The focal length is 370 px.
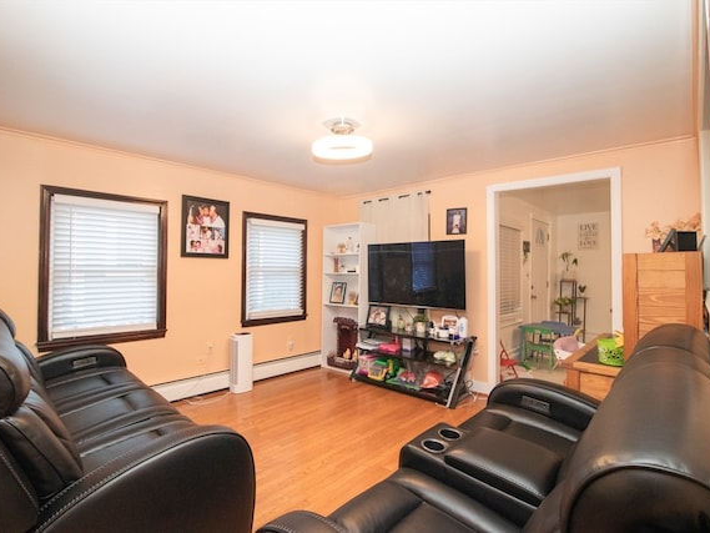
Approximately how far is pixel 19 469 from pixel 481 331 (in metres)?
3.63

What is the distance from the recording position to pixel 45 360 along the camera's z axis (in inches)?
90.8

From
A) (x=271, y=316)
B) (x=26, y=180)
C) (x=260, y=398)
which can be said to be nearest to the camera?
(x=26, y=180)

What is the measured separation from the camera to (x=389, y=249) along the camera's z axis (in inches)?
166

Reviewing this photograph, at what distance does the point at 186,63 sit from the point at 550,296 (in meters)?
6.28

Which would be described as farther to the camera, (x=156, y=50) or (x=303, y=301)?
(x=303, y=301)

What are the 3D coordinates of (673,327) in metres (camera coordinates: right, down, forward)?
(1.23, 0.24, 1.47)

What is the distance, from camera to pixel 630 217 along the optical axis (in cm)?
304

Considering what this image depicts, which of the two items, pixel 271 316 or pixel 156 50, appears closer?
pixel 156 50

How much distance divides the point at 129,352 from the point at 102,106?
6.76 feet

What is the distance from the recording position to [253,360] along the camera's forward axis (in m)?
4.17

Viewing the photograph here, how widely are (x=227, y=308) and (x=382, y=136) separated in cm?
240

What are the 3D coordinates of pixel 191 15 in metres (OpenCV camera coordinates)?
(-0.66, -1.01, 1.48)

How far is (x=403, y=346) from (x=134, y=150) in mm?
3229

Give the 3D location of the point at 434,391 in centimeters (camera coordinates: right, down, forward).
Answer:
(79, 123, 369)

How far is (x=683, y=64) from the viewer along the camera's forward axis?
1.86 metres

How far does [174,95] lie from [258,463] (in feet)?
7.69

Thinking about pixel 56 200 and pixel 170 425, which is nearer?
pixel 170 425

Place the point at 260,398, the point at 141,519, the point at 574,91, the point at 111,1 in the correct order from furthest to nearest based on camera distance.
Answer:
the point at 260,398
the point at 574,91
the point at 111,1
the point at 141,519

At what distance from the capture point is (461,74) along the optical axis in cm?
194

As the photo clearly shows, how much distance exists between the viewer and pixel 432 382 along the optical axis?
373 centimetres

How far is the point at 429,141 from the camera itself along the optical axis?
115 inches

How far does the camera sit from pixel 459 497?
1251 millimetres
